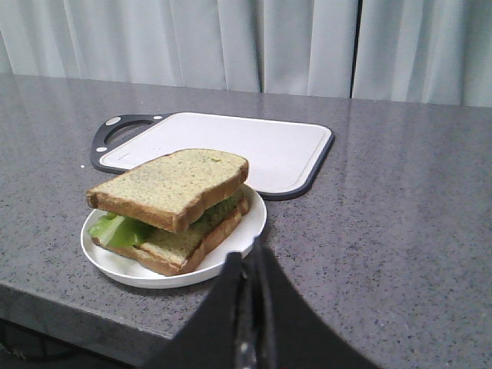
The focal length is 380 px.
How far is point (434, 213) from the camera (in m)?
0.41
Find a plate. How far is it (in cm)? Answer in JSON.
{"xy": [124, 269], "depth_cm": 34.6}
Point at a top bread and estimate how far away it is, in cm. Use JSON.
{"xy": [166, 192], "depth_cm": 33.9}
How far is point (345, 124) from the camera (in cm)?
65.8
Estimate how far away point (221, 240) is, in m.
0.37
